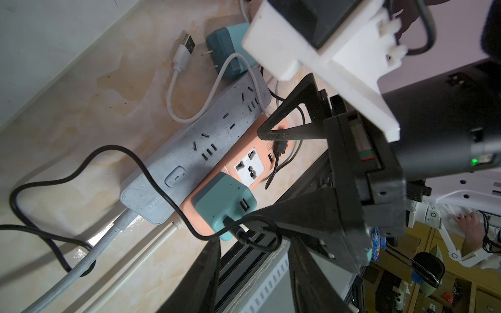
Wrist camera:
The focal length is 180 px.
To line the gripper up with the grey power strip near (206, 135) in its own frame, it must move 26 millimetres up.
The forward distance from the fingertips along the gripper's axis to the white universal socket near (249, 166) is 110 millimetres.
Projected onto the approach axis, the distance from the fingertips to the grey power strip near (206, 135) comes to 92 millimetres.
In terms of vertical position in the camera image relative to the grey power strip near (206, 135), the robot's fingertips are further down.
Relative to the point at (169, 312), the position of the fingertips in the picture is higher.
